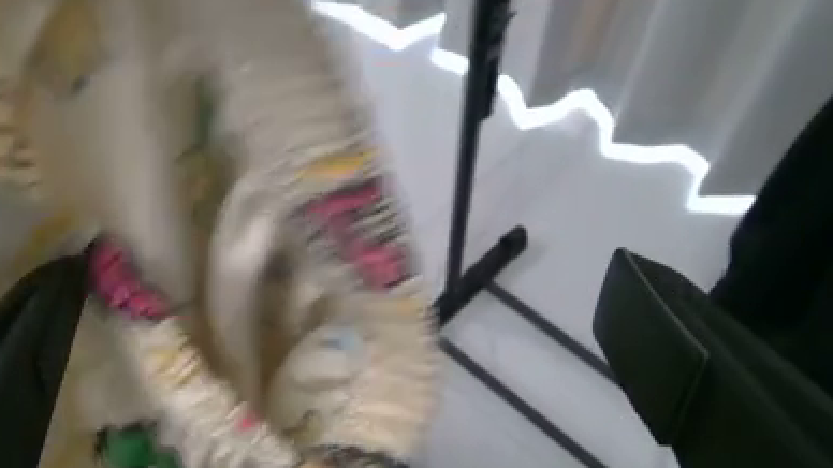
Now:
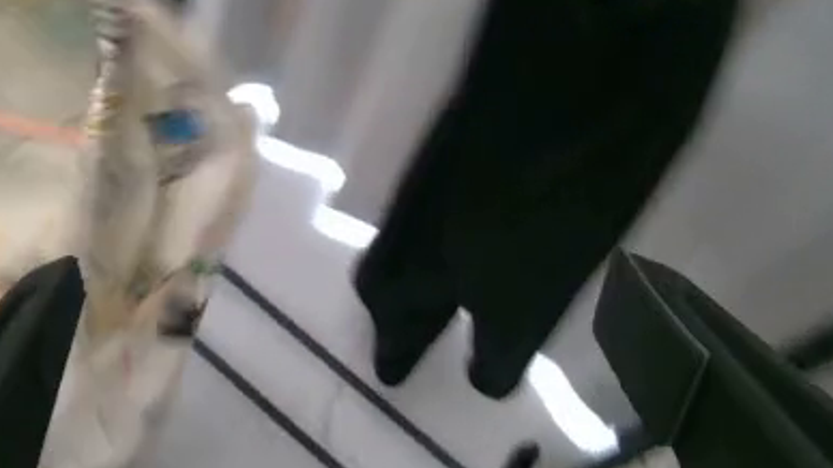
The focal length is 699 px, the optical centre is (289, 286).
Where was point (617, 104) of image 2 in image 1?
out of view
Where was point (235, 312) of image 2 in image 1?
[542, 358]
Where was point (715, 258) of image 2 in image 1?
out of view
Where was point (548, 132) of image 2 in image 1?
out of view
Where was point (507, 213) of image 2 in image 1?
out of view
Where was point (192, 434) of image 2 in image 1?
out of view
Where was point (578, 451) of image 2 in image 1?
out of view
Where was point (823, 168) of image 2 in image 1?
out of view
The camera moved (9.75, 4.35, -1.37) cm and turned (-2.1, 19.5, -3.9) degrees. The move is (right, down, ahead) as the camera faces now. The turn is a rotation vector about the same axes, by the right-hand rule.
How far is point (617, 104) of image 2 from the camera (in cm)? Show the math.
In image 1: out of view, so can't triangulate
Estimated depth ≈ 43.0 cm
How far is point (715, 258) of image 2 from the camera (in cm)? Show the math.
In image 1: out of view, so can't triangulate
Estimated depth ≈ 94.0 cm
